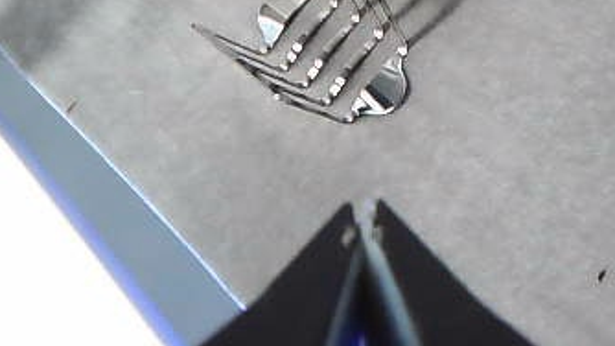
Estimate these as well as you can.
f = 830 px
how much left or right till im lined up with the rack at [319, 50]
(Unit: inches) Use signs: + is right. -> -1.0
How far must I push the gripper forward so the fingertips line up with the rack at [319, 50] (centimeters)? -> 34.9
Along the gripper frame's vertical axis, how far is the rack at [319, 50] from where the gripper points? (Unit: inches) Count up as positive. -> -3.8
